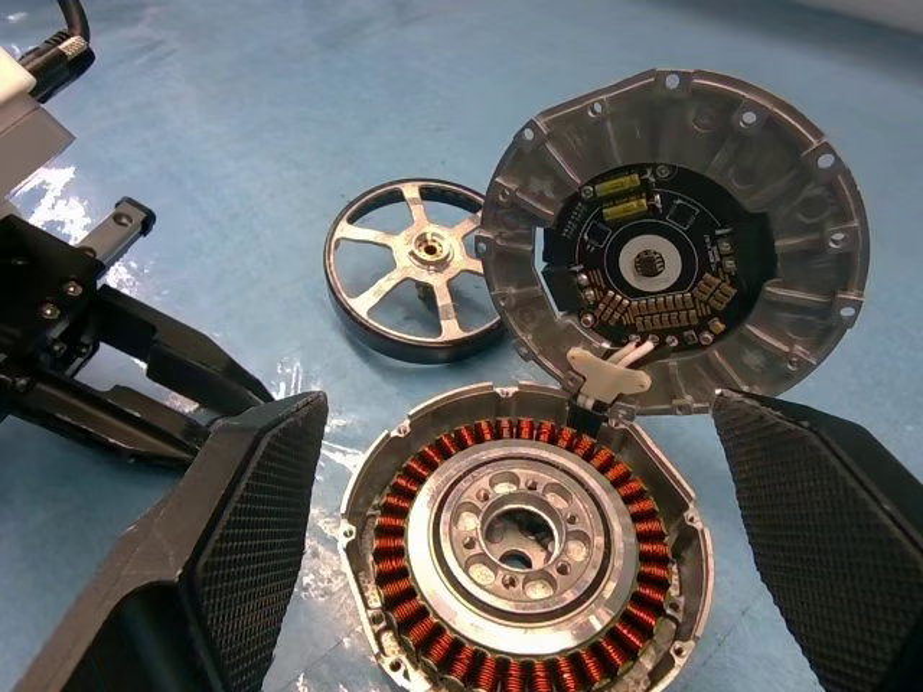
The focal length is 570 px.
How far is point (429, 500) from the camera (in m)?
0.159
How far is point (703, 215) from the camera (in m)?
0.136
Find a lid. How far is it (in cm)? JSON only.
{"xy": [690, 212], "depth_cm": 13.7}
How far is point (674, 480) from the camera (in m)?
0.159
